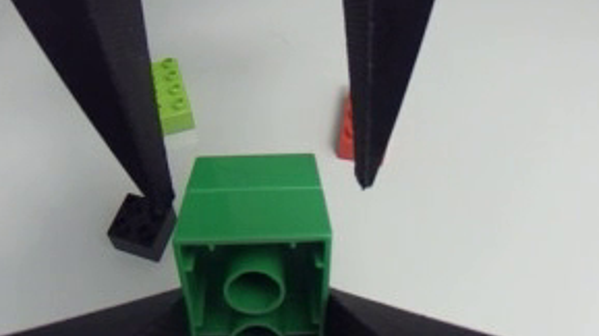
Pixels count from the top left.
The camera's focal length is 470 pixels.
Query: How far is the spot at pixel (554, 158) from me, looking through this camera, in millimetres?
Result: approximately 389 mm
Query: Depth reading at the spot at pixel (30, 129), in millimetres?
Result: approximately 428 mm
Query: If you measured from the camera, would the spot at pixel (274, 322) or the spot at pixel (231, 119) be closer?
Result: the spot at pixel (274, 322)
Query: How far is the spot at pixel (251, 3) from me, looking through this camera, in millimetres?
Result: approximately 505 mm
